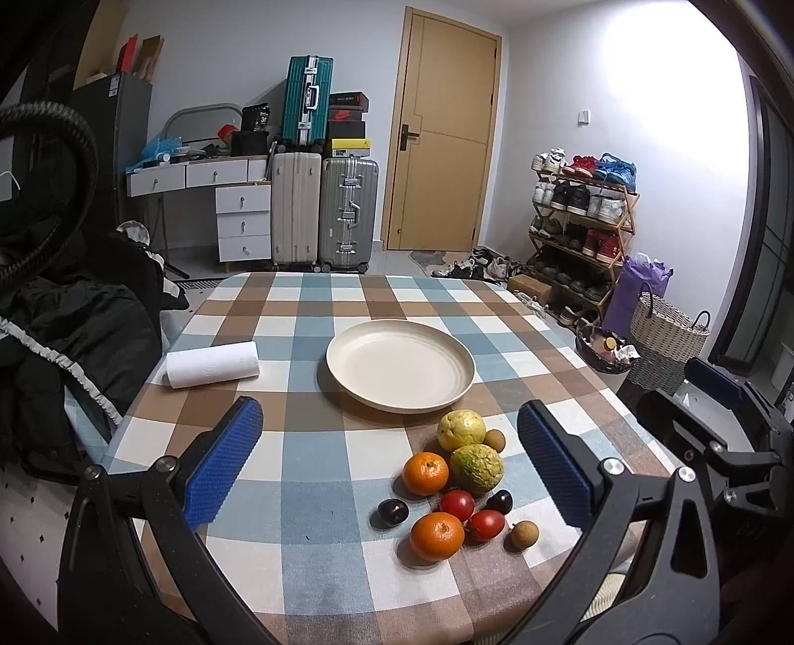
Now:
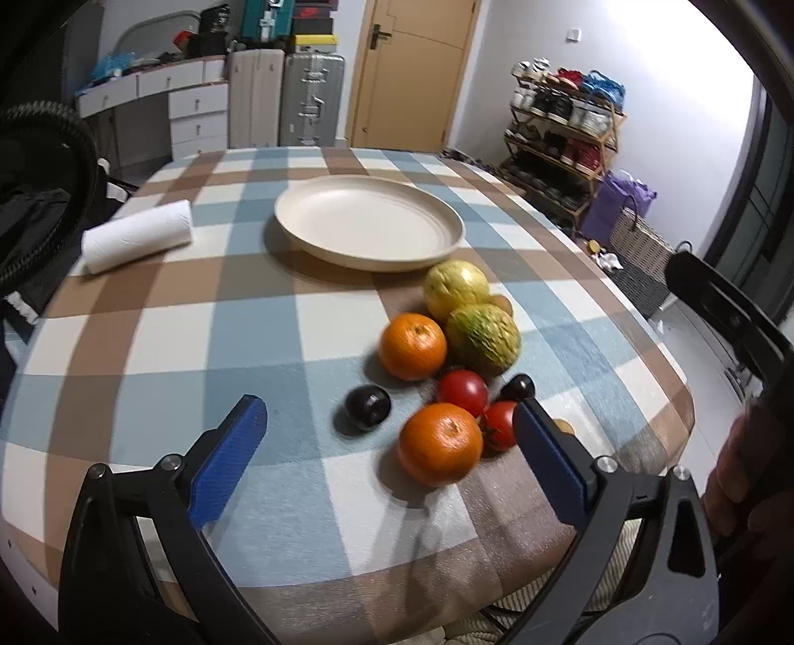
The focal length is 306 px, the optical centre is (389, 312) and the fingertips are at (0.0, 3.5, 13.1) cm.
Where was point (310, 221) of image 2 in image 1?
[353, 366]
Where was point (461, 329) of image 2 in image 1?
[458, 463]
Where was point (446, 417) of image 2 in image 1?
[440, 521]
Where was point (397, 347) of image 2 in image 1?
[413, 476]
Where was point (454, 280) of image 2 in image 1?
[457, 427]
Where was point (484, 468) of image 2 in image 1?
[469, 552]
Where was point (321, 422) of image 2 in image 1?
[362, 520]
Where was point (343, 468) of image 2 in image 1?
[374, 548]
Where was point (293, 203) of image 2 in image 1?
[339, 349]
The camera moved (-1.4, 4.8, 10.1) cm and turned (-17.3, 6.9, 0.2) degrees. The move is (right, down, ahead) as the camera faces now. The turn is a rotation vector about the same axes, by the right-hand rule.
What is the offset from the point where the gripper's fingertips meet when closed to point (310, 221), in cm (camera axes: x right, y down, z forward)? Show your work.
In image 1: (353, 366)
Lens distortion: too large to triangulate
Depth by eye ≈ 31.6 cm
Right of the camera ≈ -8.6 cm
Down from the camera ≈ -10.0 cm
From the fingertips = (right, down, depth) − fingertips = (-8.6, -10.0, 31.6) − (0.0, 3.5, 13.1) = (-8.6, -13.5, 18.5) cm
Between the fingers? no
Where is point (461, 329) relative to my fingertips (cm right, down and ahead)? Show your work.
In image 1: (458, 463)
Lens distortion: too large to triangulate
Depth by eye ≈ 18.8 cm
Right of the camera = (x − centre x) × depth ÷ focal length = (461 − 389) × 18.8 ÷ 306 = 4.4 cm
Down from the camera = (y − centre y) × depth ÷ focal length = (329 − 312) × 18.8 ÷ 306 = 1.0 cm
From the fingertips = (right, down, depth) − fingertips = (4.4, 1.0, 18.8) − (0.0, 3.5, 13.1) = (4.4, -2.5, 5.7) cm
Between the fingers? no
